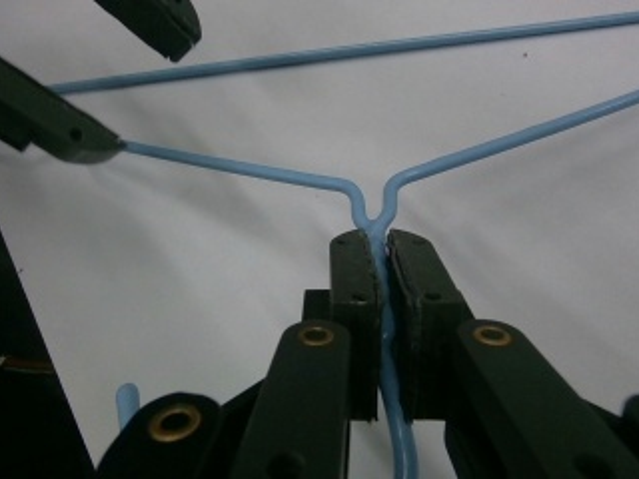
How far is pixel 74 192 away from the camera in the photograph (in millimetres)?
184

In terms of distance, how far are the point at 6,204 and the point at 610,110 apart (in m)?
0.245

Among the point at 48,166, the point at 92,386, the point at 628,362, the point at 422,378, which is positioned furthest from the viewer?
the point at 48,166

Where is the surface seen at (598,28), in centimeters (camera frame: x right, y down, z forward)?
(11.6, -8.8, 17.5)

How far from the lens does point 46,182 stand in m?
0.190

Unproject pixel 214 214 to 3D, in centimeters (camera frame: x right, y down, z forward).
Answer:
(-4.0, -1.0, 16.7)

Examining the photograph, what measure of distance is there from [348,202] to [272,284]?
0.132 ft

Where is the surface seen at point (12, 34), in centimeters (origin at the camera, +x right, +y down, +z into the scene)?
(-16.7, -11.2, 24.3)

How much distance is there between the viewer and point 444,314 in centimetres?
7.5

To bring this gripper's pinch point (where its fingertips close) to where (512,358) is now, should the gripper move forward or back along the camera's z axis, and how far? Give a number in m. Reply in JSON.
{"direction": "back", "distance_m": 0.050}

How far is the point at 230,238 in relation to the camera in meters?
0.161

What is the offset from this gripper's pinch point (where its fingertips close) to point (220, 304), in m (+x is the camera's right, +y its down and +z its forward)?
(-0.048, 0.014, 0.038)

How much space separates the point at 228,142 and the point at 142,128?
0.140 ft

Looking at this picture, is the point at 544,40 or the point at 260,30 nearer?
the point at 544,40

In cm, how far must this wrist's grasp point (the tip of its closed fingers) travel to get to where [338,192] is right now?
5.7

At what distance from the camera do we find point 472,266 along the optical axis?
5.50 inches

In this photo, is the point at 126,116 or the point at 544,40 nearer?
the point at 544,40

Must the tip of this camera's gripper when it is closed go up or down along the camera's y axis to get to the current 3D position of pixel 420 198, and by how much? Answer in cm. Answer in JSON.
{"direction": "up", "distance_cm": 2.3}

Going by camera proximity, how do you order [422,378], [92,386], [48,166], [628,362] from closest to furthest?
[422,378]
[628,362]
[92,386]
[48,166]

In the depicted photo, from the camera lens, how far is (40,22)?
0.799ft

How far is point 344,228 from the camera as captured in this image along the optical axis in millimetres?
155

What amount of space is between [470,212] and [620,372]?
65mm

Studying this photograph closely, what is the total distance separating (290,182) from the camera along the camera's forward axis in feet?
0.551

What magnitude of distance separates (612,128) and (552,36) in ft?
0.169

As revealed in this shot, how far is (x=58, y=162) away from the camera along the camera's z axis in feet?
0.635

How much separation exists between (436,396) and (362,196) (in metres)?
0.093

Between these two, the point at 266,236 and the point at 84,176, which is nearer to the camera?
the point at 266,236
